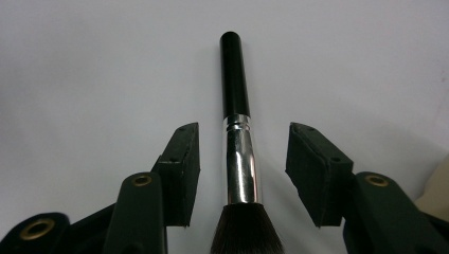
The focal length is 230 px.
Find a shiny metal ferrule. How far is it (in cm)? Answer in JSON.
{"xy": [238, 162], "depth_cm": 11.9}
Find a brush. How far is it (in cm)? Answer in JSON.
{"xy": [245, 232], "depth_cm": 9.8}
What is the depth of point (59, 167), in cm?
13.9
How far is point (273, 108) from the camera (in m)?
0.157
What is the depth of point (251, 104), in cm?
15.9
